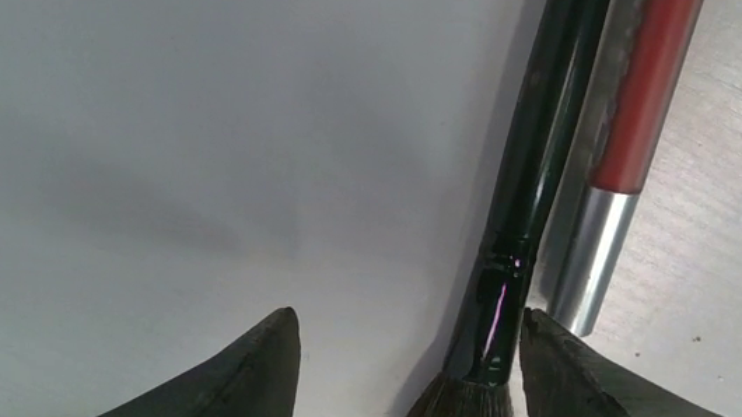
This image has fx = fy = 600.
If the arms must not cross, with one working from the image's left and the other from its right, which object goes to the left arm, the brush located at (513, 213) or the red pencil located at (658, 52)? the brush
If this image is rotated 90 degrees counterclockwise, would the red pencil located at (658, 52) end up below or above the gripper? above
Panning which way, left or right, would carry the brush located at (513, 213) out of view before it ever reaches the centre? left
